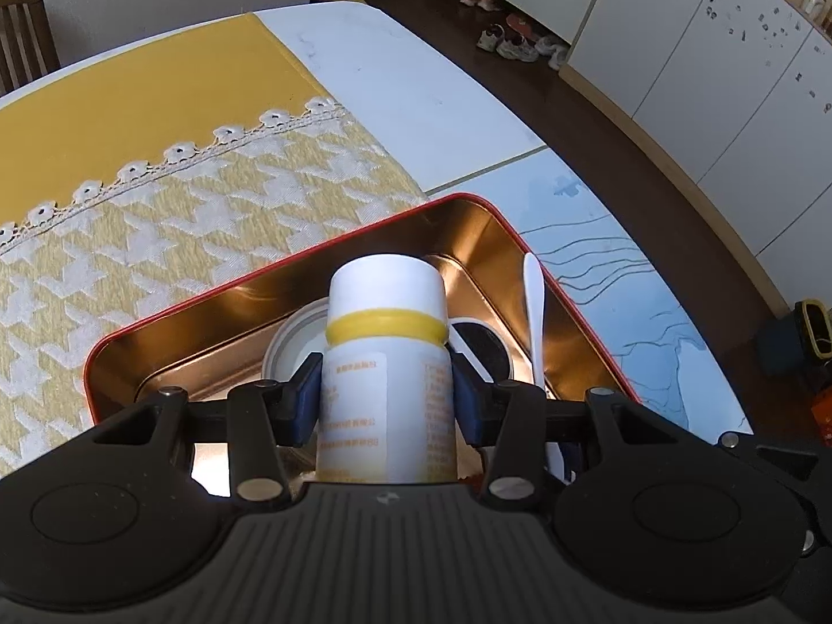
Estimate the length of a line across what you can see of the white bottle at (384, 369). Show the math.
Real span ≈ 3.9 cm
Opposite edges: (322, 369), (451, 369)
Span in the image = 451 - 322 = 129 px
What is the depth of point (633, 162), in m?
1.540
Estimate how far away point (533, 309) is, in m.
0.151
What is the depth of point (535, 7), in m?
1.694
